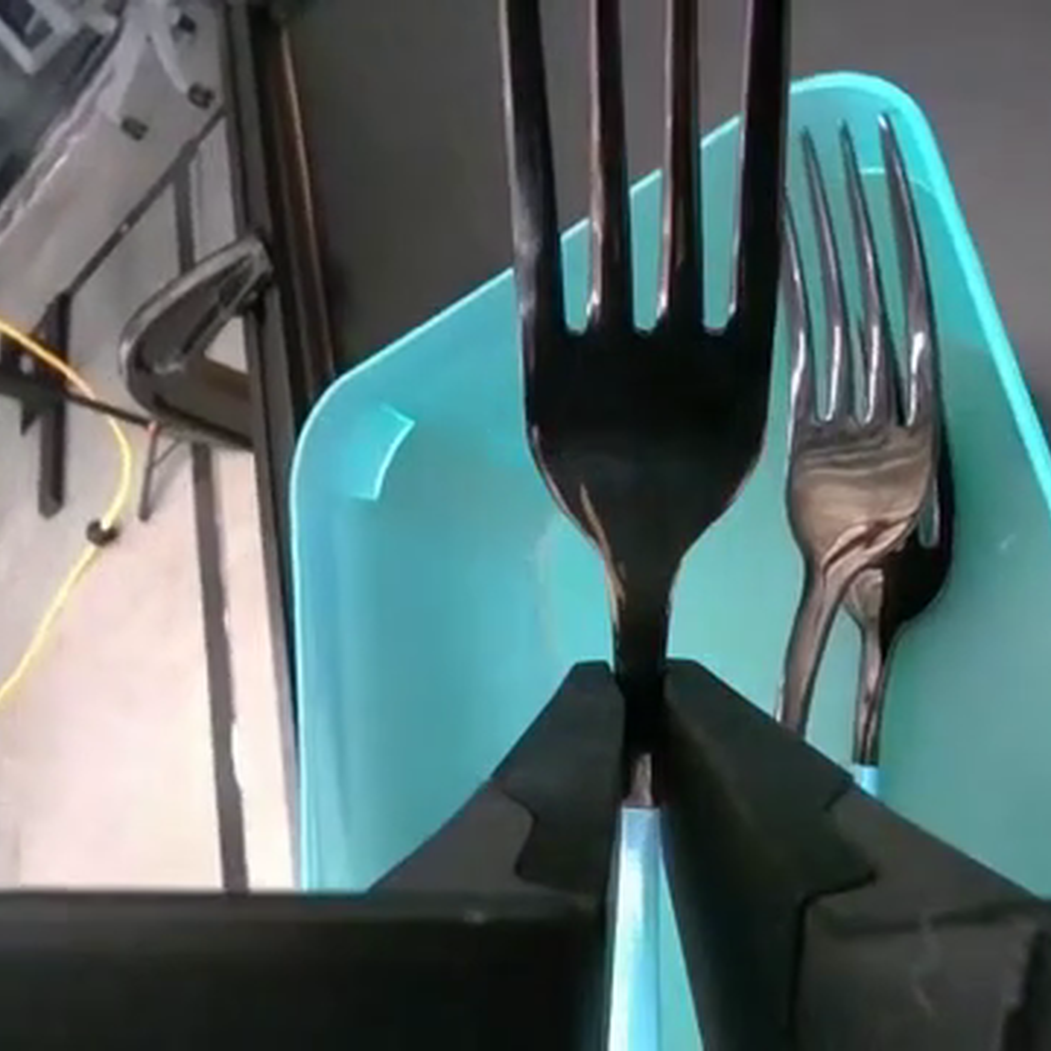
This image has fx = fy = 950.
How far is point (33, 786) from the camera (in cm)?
218.2
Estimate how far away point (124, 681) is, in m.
2.03
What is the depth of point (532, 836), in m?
0.07
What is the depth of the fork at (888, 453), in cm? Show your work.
True span ≈ 2.3 cm
Endpoints: (792, 452), (947, 454)
Apparent span = √((947 − 792)² + (454 − 452)²) = 155 px
Distance from the camera = focal length × true span ÷ apparent span = 950 × 2.3 ÷ 155 = 14.1 cm
